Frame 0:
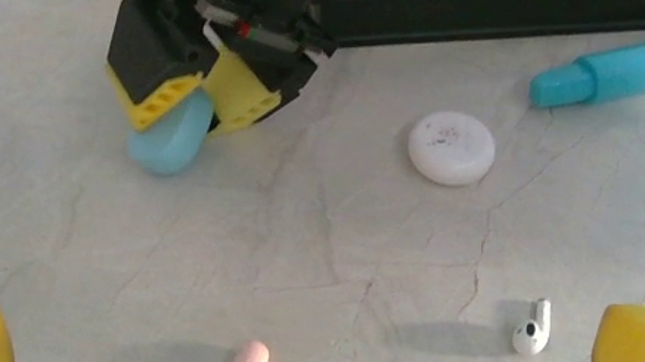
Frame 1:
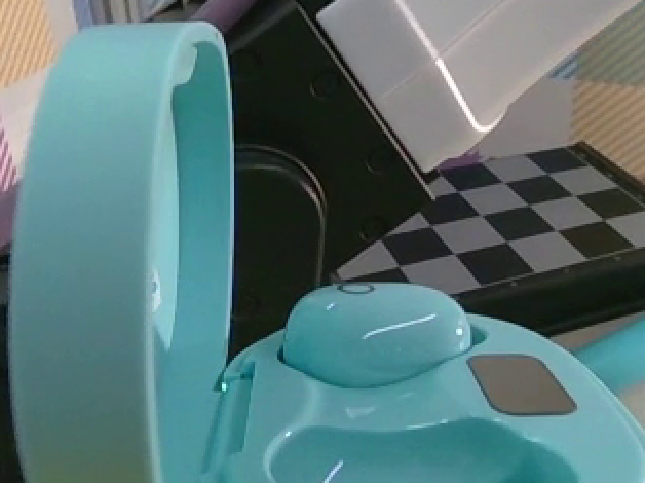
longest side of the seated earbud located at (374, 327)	2.0 centimetres
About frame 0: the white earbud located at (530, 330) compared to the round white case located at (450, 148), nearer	the white earbud
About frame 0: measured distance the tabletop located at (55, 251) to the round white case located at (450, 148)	22.5 centimetres
